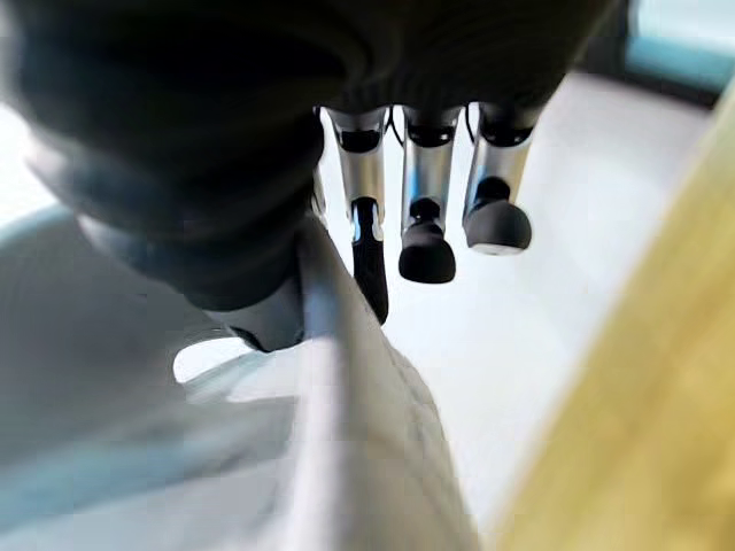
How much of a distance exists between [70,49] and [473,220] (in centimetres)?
11.8

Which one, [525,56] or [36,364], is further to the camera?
[36,364]

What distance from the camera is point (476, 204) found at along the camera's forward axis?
0.131 meters

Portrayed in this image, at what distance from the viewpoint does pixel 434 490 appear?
0.280ft

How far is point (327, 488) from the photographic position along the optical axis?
0.219ft

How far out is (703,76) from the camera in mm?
234

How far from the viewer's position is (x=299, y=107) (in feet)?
0.198

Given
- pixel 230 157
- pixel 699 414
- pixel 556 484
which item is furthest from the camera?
pixel 556 484

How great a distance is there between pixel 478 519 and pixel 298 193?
0.330 m

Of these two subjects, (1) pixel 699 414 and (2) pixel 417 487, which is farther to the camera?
(1) pixel 699 414

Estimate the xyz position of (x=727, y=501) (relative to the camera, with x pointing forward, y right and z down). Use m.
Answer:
(0.193, 0.206, 0.115)

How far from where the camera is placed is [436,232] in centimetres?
13.2

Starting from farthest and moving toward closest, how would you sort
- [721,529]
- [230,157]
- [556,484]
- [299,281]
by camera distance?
[556,484] → [721,529] → [299,281] → [230,157]

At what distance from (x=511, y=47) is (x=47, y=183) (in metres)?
0.087

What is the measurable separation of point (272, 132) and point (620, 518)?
0.294 metres

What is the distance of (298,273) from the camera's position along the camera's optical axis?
3.31 inches

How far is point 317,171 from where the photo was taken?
0.078 m

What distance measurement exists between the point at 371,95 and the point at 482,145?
0.184 ft

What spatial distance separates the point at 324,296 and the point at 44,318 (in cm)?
19.2

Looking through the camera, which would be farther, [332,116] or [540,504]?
[540,504]

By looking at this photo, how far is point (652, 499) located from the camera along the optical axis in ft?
0.711

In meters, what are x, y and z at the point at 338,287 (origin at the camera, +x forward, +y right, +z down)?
(0.082, -0.003, -0.001)

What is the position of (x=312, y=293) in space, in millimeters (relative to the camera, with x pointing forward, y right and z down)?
(81, -9, 0)
